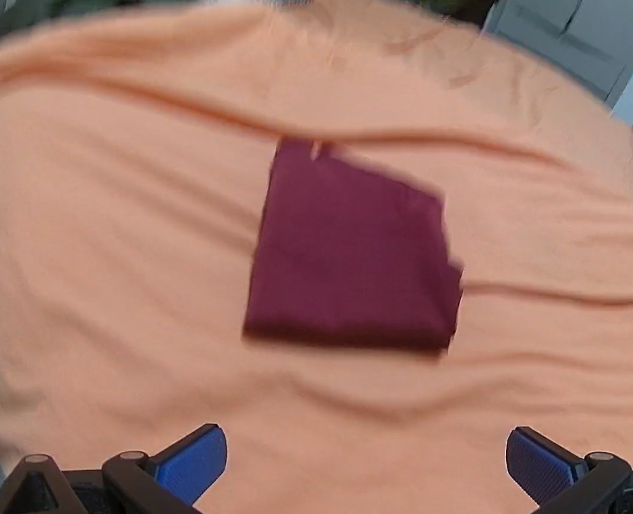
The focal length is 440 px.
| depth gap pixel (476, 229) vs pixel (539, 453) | 0.476 m |
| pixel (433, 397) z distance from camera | 0.388 m |
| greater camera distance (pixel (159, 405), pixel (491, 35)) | Pixel (491, 35) |
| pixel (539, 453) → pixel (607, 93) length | 2.960 m |
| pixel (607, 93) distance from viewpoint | 2.204 m |
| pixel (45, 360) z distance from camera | 0.305 m |
